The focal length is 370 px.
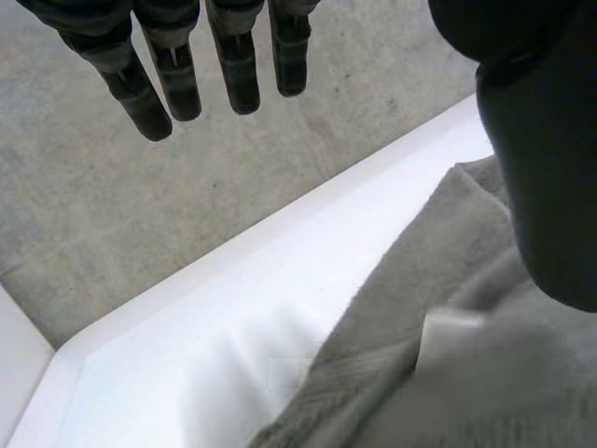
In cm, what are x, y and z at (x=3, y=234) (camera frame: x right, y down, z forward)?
(-44.5, 1.1, 54.5)

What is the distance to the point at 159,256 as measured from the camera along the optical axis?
0.64 m

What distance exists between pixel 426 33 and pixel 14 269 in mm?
909

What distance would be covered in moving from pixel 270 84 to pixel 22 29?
381mm

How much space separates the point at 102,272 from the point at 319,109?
0.49m

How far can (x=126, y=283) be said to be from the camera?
619 millimetres

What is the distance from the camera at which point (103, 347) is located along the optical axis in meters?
0.49

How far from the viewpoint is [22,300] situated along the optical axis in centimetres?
56.3

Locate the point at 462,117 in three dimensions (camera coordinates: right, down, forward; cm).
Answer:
(32.1, -21.7, 71.8)

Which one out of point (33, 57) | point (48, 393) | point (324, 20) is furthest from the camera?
point (324, 20)

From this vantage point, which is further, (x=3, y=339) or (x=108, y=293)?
(x=108, y=293)

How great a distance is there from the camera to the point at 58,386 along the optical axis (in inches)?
17.47

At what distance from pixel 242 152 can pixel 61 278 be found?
0.36 metres

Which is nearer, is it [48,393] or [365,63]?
[48,393]

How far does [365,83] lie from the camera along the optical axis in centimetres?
76.0

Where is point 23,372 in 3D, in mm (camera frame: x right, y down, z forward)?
(-357, 189, 470)

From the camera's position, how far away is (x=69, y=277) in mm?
585

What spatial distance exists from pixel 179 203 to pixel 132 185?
81 mm

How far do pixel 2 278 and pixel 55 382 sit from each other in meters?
0.20

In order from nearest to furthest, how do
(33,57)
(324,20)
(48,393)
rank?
(48,393), (33,57), (324,20)

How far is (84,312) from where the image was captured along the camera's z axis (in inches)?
23.55

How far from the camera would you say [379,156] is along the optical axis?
2.402 feet
